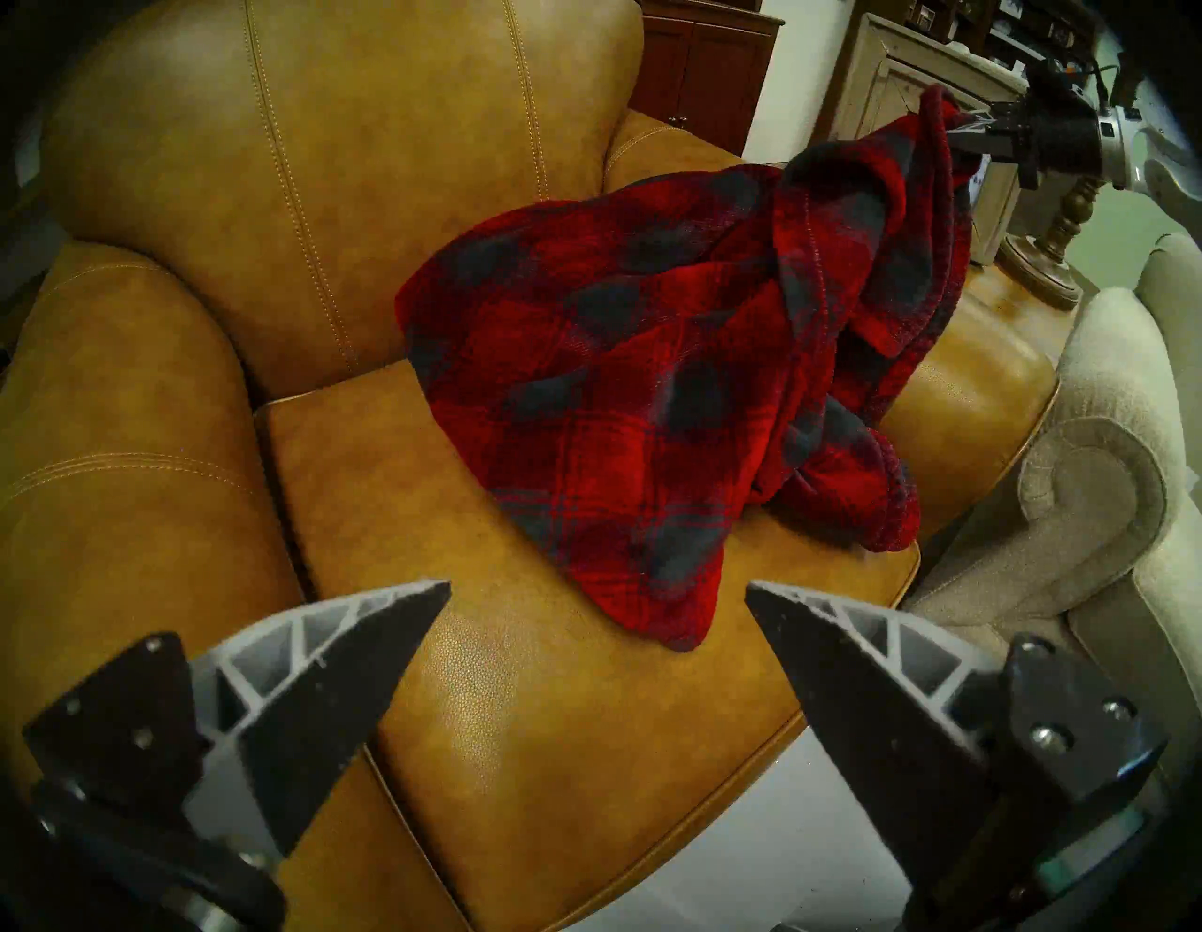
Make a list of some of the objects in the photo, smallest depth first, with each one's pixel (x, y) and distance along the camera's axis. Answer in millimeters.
1. brown leather armchair: [214, 421], 320 mm
2. beige wooden cabinet: [891, 64], 543 mm
3. wooden side table: [1001, 291], 636 mm
4. dark red wooden cabinet: [704, 66], 1313 mm

